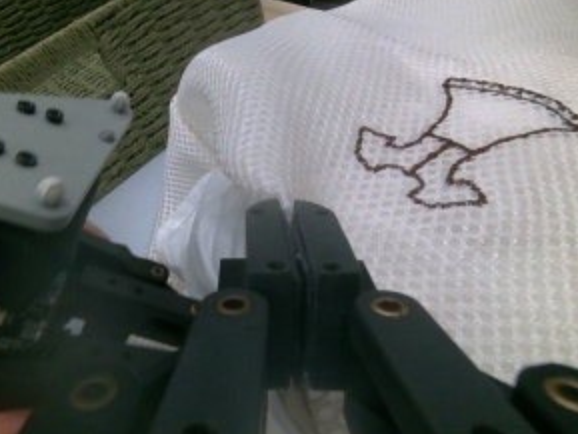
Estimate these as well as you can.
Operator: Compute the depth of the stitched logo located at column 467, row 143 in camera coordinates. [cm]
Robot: 16.3 centimeters
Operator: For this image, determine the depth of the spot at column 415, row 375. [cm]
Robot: 5.8 centimeters
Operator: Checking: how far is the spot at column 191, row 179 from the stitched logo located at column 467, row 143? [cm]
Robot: 10.6 centimeters
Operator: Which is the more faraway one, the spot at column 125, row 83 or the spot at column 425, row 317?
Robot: the spot at column 125, row 83
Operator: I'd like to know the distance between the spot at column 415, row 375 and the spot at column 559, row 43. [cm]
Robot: 19.5 centimeters
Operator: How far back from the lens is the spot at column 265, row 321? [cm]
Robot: 6.7 centimeters
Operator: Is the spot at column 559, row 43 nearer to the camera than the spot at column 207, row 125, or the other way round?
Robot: the spot at column 207, row 125
